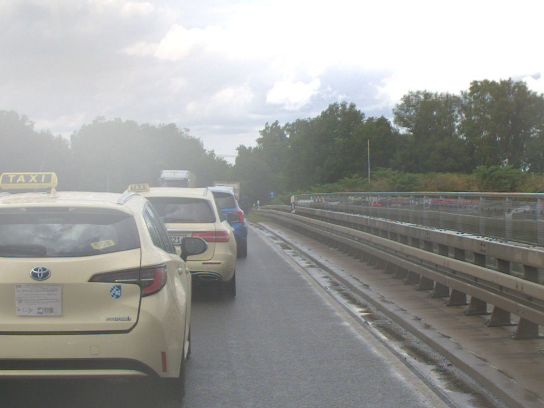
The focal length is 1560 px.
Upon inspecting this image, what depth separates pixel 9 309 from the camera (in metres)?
9.59

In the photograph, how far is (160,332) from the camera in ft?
31.5

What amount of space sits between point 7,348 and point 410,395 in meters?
3.14

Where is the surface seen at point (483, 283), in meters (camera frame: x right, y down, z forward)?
(2.10, 0.78, 15.54)

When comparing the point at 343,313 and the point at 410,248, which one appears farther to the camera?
the point at 410,248

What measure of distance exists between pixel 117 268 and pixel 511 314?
6648 millimetres

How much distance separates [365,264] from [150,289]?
18.0 meters

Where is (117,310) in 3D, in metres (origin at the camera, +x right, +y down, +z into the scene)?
(-0.95, 0.65, 9.57)

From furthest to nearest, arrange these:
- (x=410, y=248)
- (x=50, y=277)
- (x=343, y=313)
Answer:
(x=410, y=248) → (x=343, y=313) → (x=50, y=277)

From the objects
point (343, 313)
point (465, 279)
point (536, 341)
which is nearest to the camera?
point (536, 341)

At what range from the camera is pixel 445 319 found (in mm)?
16516

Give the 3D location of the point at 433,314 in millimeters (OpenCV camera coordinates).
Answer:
(1775, 1210, 17205)

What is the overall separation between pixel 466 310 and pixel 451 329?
231 cm

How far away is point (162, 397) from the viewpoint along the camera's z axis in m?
9.88

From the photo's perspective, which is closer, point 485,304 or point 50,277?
point 50,277

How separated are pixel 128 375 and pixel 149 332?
0.30 meters

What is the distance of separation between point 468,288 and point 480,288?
0.58 metres

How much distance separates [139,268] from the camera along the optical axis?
31.8ft

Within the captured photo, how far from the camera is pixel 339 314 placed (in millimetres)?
18270

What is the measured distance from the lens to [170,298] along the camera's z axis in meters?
9.72

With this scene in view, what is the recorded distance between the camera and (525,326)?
49.4ft

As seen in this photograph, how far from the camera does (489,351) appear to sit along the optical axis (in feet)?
44.3

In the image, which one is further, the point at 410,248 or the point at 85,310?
the point at 410,248
